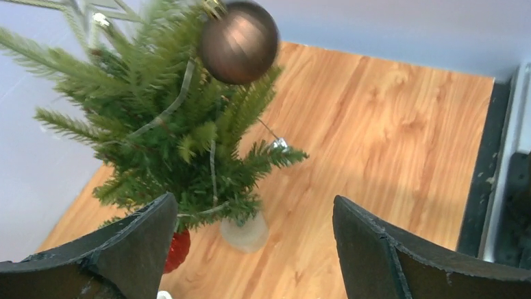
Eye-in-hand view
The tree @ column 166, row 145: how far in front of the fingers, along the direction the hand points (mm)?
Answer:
68
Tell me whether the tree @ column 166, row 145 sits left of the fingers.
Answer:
Yes
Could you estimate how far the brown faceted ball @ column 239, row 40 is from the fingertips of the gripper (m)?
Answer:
0.083
